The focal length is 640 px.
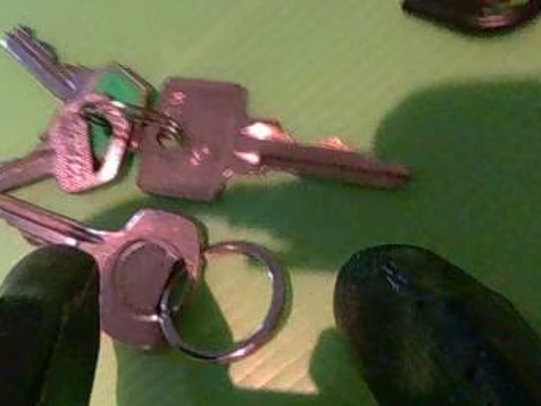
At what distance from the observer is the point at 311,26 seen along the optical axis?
0.132 metres

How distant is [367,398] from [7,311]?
2.45 inches

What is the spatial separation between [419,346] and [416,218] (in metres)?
0.041

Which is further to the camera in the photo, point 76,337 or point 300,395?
point 300,395

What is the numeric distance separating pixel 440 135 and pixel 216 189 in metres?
0.042

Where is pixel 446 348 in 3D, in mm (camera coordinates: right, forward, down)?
(19, 74, 16)

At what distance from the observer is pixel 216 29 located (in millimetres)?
136

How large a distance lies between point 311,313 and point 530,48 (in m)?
0.062

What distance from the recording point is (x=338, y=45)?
130 mm

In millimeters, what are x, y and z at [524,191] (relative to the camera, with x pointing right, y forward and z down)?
(43, 116, -2)

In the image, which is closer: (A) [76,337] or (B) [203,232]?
(A) [76,337]

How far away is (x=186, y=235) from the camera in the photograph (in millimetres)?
119

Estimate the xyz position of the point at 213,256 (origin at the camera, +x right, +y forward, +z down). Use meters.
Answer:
(-0.011, 0.123, 0.010)

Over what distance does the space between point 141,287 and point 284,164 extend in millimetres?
35

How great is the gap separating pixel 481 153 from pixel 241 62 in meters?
0.049

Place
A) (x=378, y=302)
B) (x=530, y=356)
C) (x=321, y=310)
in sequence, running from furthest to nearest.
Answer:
1. (x=321, y=310)
2. (x=378, y=302)
3. (x=530, y=356)

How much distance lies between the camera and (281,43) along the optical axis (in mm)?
132

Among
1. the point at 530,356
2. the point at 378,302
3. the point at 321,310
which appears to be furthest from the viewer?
the point at 321,310

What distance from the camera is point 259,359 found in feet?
0.374

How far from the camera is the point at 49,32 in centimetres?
14.5

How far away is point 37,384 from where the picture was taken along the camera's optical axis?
0.064m

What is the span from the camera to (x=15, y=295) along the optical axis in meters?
0.078

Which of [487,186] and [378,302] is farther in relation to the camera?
[487,186]
